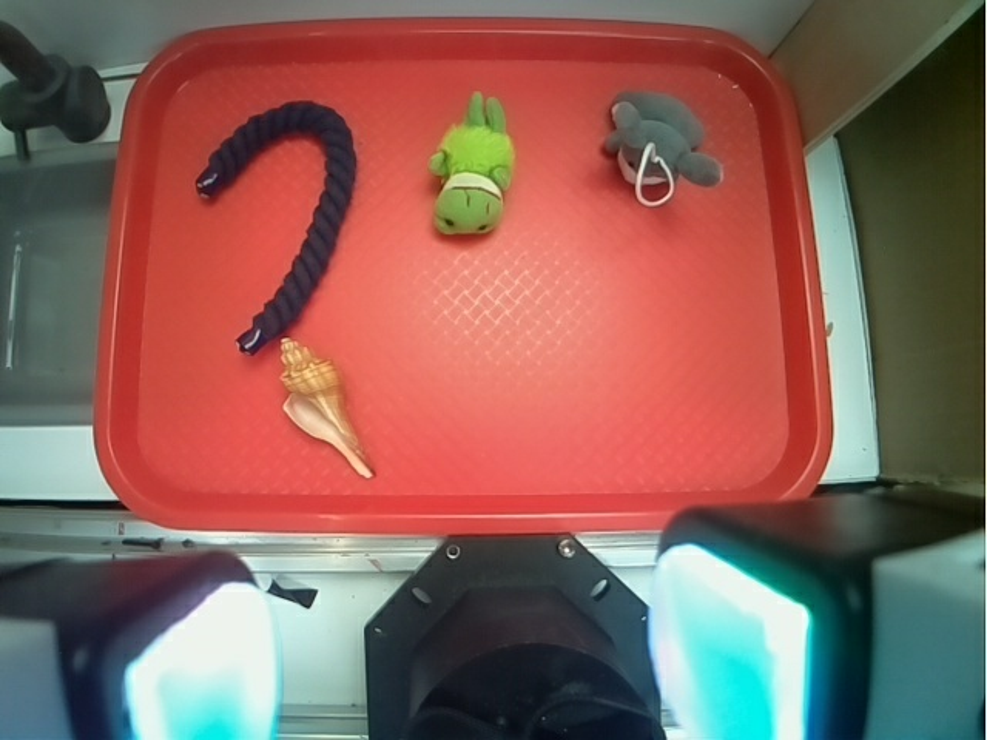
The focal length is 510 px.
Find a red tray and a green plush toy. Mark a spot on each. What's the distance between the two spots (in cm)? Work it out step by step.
Red tray: at (617, 401), depth ≈ 28.5 cm
Green plush toy: at (474, 167), depth ≈ 26.4 cm
Offset in the image plane ≈ 14.7 cm
Depth offset = 28.5 - 26.4 = 2.1 cm
Total distance = √(offset in the image plane² + depth offset²) = √(14.7² + 2.1²) = 14.8 cm
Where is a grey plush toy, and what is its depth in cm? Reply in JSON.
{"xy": [659, 147], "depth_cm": 25.1}
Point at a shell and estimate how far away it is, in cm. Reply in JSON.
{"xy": [321, 407], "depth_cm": 26.0}
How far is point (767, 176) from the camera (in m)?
0.299
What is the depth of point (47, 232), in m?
0.298
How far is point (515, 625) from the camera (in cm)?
20.3
